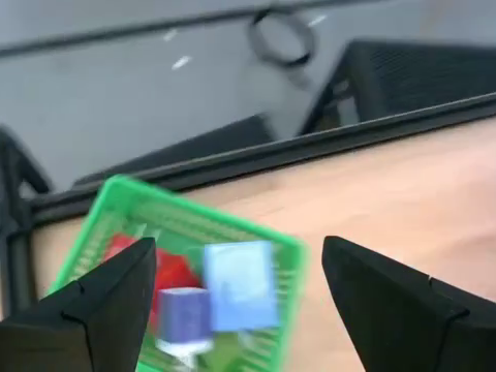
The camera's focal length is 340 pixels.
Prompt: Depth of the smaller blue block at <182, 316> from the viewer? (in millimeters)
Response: Roughly 196 millimeters.

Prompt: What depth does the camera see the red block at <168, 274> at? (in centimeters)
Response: The depth is 22.5 centimeters.

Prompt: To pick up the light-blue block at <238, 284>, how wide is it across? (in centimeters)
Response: Just about 4.2 centimeters.

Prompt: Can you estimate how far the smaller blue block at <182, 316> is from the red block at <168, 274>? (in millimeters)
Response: Just about 36 millimeters.

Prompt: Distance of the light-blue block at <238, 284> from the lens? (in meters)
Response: The light-blue block at <238, 284> sits about 0.215 meters away.

